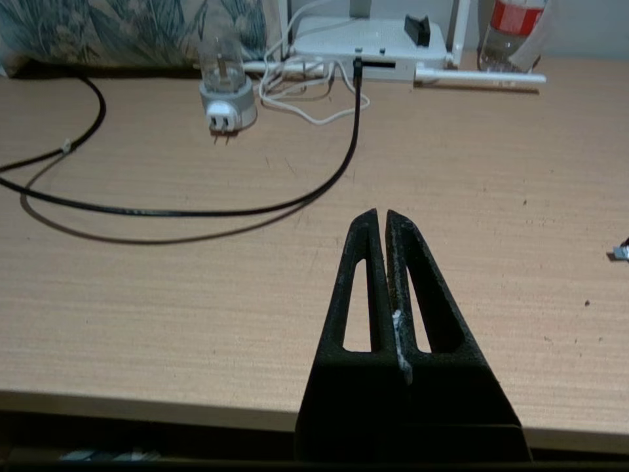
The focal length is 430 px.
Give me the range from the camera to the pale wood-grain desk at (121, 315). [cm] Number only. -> 31.0
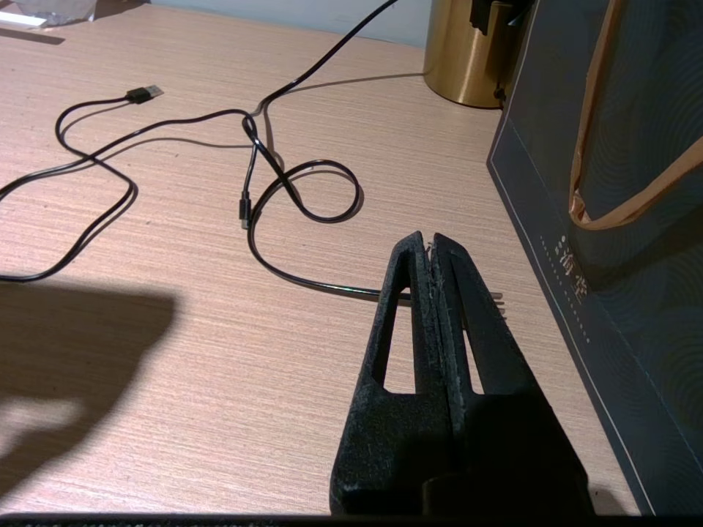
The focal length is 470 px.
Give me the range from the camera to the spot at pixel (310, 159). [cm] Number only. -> 41.4
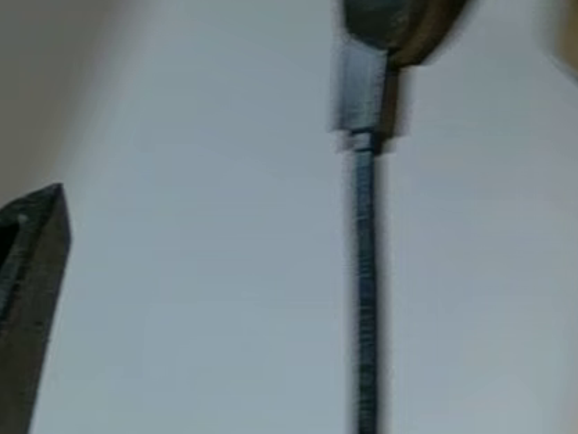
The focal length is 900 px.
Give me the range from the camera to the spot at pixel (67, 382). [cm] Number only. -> 44.3
